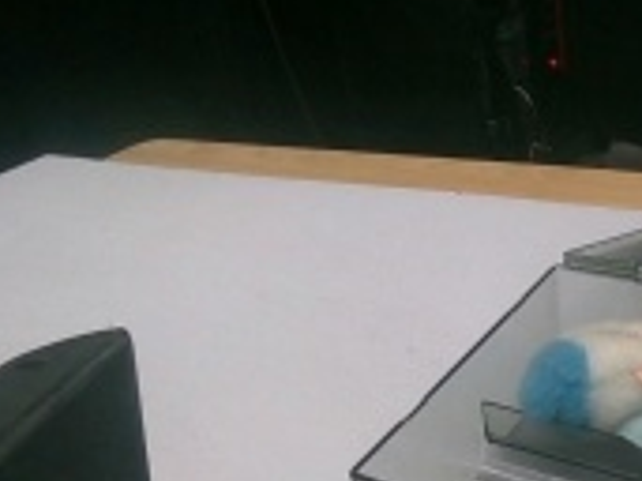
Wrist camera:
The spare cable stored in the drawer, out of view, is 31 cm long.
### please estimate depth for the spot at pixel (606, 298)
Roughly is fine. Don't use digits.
twenty-seven centimetres

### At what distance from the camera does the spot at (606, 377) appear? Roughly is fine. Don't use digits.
twenty-two centimetres

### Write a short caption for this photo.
A clear container holding a soft, fuzzy item sits on a white-covered table in front of a dark background.

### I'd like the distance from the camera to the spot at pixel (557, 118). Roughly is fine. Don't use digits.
two hundred thirteen centimetres

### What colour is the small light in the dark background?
The small light in the background is red.

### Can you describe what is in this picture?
The picture shows a white surface with a wooden edge behind it, a transparent bin with a fuzzy blue and white item at the right, and a dark gripper part at the lower left.

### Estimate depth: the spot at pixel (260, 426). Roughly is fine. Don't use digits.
thirty-one centimetres

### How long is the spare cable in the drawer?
31 cm

